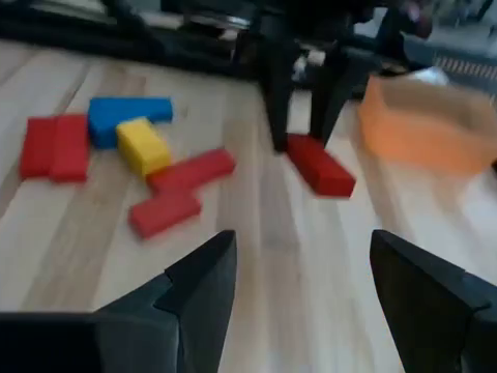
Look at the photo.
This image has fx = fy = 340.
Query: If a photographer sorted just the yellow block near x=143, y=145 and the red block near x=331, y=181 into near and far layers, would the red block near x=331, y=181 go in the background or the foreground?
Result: the foreground
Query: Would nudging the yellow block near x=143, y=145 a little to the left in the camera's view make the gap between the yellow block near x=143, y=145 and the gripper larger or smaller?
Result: larger
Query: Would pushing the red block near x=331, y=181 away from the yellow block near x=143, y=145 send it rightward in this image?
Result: yes
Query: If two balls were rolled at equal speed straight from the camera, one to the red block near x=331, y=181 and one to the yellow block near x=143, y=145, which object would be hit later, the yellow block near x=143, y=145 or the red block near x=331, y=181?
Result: the yellow block
